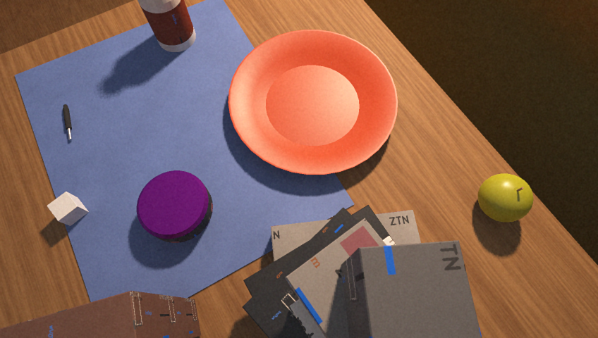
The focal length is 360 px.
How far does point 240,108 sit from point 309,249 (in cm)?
23.3

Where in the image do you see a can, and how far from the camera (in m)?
(175,206), 0.428 m

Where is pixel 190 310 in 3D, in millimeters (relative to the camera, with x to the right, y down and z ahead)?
(-118, 153, 393)

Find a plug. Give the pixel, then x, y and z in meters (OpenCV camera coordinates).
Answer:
[67, 120], at (-0.319, -0.067, 0.499)

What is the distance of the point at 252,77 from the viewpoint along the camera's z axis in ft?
1.711

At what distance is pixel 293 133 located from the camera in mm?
501

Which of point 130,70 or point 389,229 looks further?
point 130,70

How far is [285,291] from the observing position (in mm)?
342

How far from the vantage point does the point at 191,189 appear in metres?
0.436

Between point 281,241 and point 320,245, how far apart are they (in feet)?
0.228

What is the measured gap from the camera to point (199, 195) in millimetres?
433

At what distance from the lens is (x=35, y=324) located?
0.246 metres

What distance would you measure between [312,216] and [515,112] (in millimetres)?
452

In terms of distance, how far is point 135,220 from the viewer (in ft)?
1.497

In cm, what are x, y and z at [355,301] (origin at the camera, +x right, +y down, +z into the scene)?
(3.6, 8.6, 23.4)

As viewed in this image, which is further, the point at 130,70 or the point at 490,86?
the point at 490,86

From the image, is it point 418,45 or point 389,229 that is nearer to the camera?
point 389,229

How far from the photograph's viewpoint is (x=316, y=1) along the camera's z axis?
0.598 metres

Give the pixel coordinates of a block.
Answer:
[68,208]

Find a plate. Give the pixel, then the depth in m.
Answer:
(312, 102), 0.520 m

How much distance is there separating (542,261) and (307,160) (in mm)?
317
